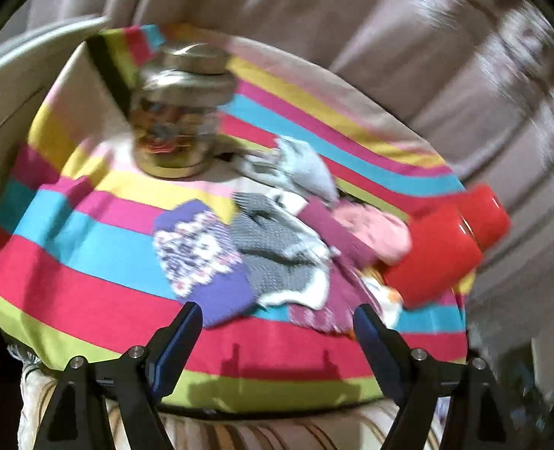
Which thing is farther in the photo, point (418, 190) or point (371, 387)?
point (418, 190)

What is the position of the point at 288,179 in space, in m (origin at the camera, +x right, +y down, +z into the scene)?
(0.016, -0.062, 0.314)

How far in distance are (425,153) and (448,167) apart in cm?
8.4

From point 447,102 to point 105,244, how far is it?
31.57 inches

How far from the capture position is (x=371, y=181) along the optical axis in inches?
22.06

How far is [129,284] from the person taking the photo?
18.9cm

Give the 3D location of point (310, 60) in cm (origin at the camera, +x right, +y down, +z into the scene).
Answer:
(8.2, -40.1, 45.7)

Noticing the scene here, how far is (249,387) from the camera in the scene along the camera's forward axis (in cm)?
17.9

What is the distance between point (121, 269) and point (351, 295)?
0.240 metres

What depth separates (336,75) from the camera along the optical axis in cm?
48.2

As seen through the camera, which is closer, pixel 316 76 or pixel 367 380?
pixel 367 380

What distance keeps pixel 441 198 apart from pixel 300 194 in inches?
18.86

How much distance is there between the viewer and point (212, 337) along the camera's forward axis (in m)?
0.197

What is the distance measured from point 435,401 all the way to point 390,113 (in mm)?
681

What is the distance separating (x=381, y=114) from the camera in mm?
535

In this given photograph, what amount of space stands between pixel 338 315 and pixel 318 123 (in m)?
0.485

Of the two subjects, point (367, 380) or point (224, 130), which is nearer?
point (367, 380)

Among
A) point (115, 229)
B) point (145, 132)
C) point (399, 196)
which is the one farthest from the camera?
point (399, 196)

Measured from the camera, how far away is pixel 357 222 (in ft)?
0.979

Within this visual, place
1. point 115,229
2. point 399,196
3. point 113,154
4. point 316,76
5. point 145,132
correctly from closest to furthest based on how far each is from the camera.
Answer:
point 115,229 → point 145,132 → point 113,154 → point 316,76 → point 399,196

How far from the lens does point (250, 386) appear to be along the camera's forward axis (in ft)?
0.592

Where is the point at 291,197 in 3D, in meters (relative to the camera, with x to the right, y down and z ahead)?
(0.019, -0.036, 0.302)

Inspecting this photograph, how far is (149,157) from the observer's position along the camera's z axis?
0.265m
